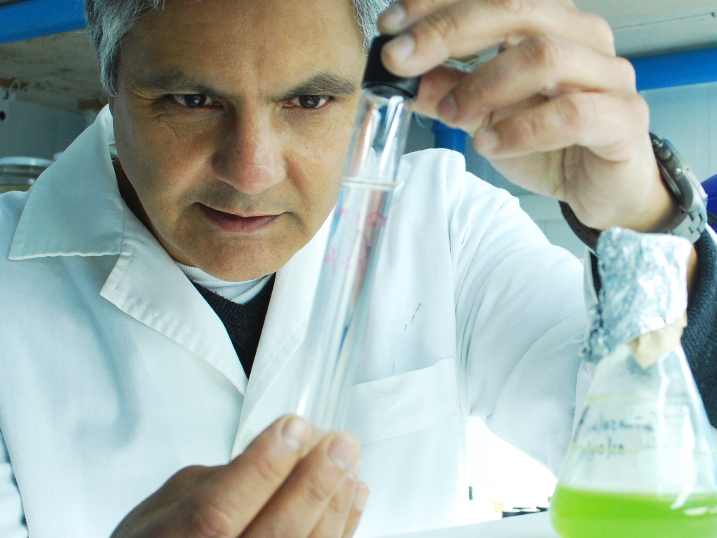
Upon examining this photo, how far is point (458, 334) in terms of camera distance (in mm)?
1104

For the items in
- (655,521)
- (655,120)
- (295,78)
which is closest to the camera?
(655,521)

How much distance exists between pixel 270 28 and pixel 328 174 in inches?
5.8

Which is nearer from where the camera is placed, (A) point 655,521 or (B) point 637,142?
(A) point 655,521

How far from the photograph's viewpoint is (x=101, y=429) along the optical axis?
0.98 metres

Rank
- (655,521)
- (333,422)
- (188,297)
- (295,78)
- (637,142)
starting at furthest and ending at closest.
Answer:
(188,297)
(295,78)
(637,142)
(333,422)
(655,521)

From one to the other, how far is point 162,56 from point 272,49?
0.09 meters

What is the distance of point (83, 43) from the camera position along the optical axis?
225 cm

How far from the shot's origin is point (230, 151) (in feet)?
2.74

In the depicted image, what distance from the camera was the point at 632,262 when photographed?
16.6 inches

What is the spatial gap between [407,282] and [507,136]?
0.54 meters

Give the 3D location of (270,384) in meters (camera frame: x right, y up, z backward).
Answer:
(-0.08, -0.11, -0.96)

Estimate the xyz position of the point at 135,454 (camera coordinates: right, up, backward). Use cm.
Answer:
(-21, -18, -97)

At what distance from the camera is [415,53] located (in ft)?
1.56

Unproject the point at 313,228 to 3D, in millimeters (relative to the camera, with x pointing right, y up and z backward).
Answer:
(-41, 38, -915)

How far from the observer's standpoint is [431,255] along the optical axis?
3.61 ft

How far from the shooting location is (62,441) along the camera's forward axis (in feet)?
3.17

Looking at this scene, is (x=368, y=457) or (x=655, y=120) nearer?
(x=368, y=457)

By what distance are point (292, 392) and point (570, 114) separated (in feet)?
0.76

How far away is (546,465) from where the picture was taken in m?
1.03

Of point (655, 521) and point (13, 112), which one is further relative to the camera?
point (13, 112)

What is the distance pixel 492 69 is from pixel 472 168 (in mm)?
2673

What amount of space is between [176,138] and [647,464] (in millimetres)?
565
